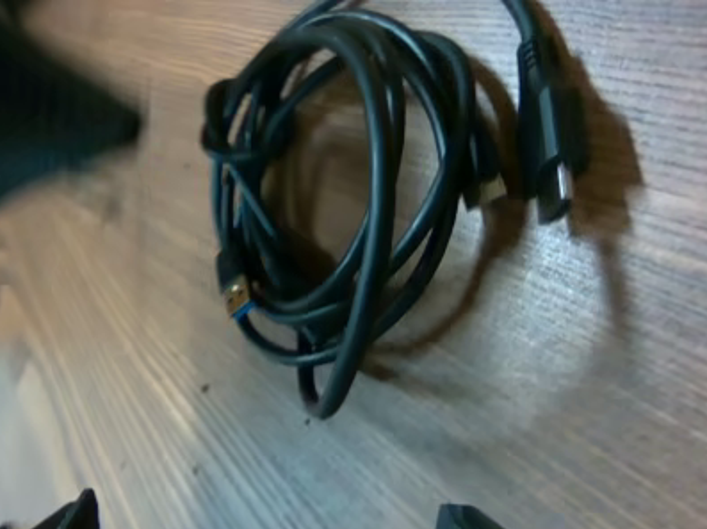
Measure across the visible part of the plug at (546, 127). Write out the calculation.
Physical span ≈ 1.6 cm
Edges: (517, 132), (582, 123)
Apparent span = sqrt((582 - 517)^2 + (132 - 123)^2) = 66 px
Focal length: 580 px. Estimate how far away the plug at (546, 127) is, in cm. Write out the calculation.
Depth = focal length * physical span / apparent span = 580 * 1.6 / 66 = 14.1 cm
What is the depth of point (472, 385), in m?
0.163
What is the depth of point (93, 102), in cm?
14.7
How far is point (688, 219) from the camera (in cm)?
12.8
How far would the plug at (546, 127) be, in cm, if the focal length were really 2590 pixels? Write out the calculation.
Depth = focal length * physical span / apparent span = 2590 * 1.6 / 66 = 62.8 cm
